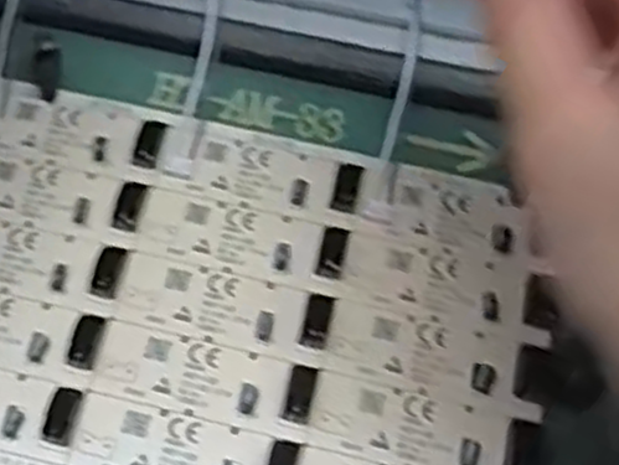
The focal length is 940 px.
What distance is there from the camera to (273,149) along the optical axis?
31.6 centimetres

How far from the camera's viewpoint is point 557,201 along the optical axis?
0.193 meters

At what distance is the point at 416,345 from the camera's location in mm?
289

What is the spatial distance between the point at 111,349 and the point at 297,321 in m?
0.057

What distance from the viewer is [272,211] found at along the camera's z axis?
0.305 meters

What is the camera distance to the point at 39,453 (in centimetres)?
25.7

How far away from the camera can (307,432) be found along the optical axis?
271 millimetres

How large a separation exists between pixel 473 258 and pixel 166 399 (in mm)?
106

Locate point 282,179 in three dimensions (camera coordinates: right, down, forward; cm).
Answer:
(-0.9, -1.7, 31.1)

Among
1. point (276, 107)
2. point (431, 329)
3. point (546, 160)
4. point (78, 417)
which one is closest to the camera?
point (546, 160)

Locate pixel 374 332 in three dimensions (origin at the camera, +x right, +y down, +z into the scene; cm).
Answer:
(1.9, 3.1, 28.9)

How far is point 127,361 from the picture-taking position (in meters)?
0.274

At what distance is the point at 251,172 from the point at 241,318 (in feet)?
0.169

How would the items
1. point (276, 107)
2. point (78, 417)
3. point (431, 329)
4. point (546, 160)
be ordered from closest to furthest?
point (546, 160), point (78, 417), point (431, 329), point (276, 107)

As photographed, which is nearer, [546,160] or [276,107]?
[546,160]

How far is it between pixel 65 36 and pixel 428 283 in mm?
148

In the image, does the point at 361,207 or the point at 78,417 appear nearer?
the point at 78,417

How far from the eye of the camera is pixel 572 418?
282 mm

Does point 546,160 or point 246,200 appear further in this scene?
point 246,200

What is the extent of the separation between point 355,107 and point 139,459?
0.461 feet

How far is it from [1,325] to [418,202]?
0.451ft

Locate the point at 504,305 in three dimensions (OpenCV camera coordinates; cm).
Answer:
(5.9, 2.3, 29.9)

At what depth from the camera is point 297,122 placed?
1.060ft
